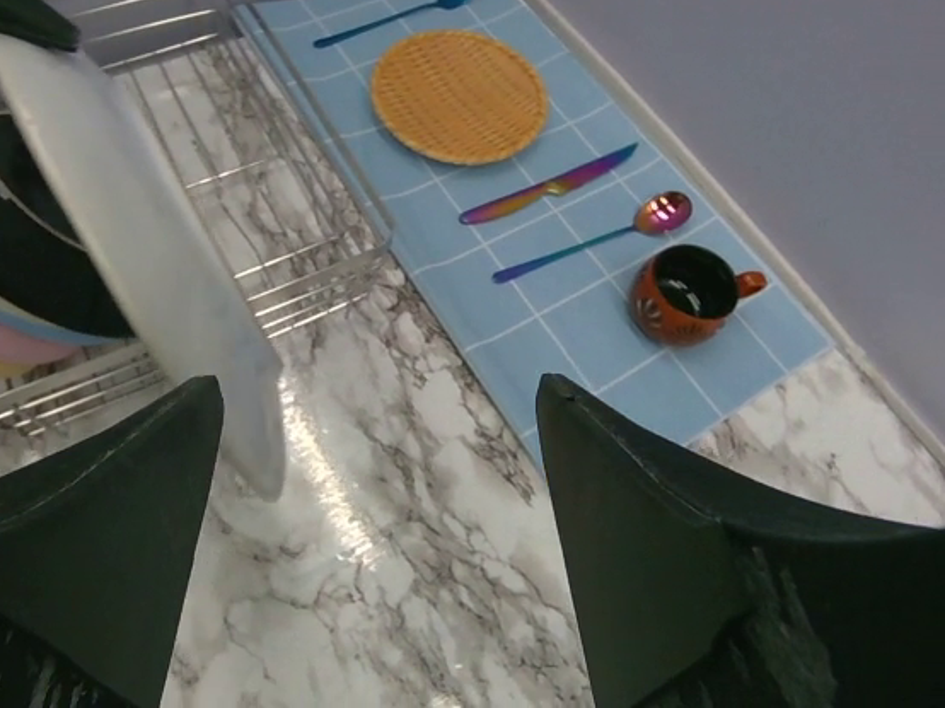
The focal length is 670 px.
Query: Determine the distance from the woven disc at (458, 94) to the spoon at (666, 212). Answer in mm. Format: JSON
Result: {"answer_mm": 237}
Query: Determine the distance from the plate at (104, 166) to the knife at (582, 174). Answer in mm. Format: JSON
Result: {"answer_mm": 551}
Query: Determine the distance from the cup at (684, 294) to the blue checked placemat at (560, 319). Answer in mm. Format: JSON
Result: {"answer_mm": 111}
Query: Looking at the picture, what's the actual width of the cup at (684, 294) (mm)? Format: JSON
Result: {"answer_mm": 90}
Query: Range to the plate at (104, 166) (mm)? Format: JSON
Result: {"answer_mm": 183}
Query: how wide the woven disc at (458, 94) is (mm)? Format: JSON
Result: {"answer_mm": 176}
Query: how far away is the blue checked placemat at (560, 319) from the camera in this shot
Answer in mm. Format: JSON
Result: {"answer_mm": 584}
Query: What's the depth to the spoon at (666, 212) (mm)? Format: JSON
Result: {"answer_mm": 624}
